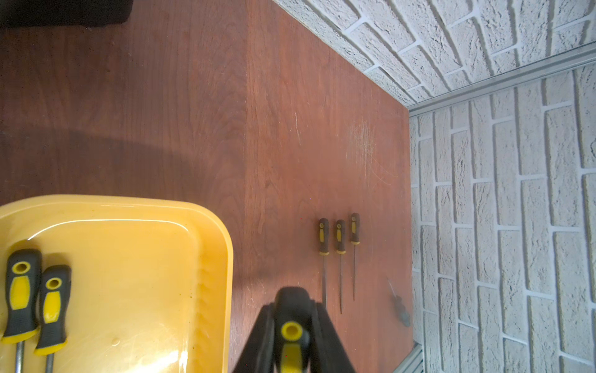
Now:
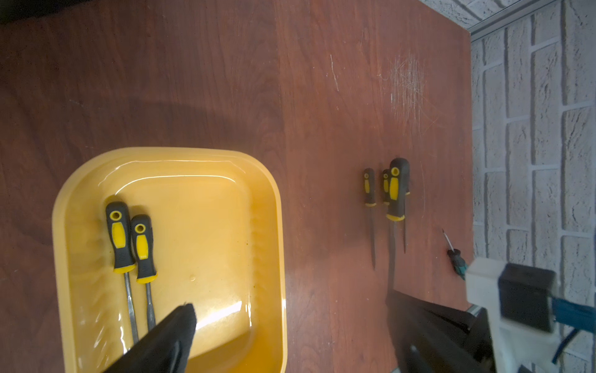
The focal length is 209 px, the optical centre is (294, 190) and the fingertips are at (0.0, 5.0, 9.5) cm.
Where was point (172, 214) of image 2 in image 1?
[103, 264]
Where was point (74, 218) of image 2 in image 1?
out of view
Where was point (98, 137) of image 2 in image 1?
[17, 170]
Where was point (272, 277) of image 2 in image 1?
[214, 338]
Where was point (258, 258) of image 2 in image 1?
[201, 314]
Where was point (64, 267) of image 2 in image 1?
out of view
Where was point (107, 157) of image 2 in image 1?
[21, 204]
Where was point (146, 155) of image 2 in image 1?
[76, 203]
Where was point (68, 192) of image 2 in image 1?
out of view
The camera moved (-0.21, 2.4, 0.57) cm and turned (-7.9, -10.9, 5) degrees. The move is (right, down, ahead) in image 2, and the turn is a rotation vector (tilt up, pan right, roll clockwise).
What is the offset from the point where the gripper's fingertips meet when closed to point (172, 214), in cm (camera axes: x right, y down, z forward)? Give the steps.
Match in image 1: (103, 264)
Lens distortion: small, but non-square pixels can throw off triangulation
Estimated depth ≈ 22.2 cm
Right of the camera ≈ -12.9 cm
Down from the camera ≈ 2.4 cm
Offset = (right, down, depth) − fingertips = (-12.9, 2.4, 22.2) − (0.0, 5.0, 9.5) = (-12.9, -2.6, 12.7) cm
If I closed now, would that point be between the fingertips? no
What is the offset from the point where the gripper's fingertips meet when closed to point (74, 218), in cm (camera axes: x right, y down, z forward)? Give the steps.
Match in image 1: out of view, so can't triangulate
Estimated depth ≈ 14.6 cm
Right of the camera = (x − centre x) × depth ÷ focal length = (74 − 294) × 14.6 ÷ 209 = -15.4 cm
Down from the camera = (y − centre y) × depth ÷ focal length = (218 − 190) × 14.6 ÷ 209 = 2.0 cm
Offset = (right, down, depth) − fingertips = (-15.4, 2.0, 14.6) − (0.0, 5.0, 9.5) = (-15.4, -3.0, 5.1) cm
If I closed now, would that point be between the fingertips? no
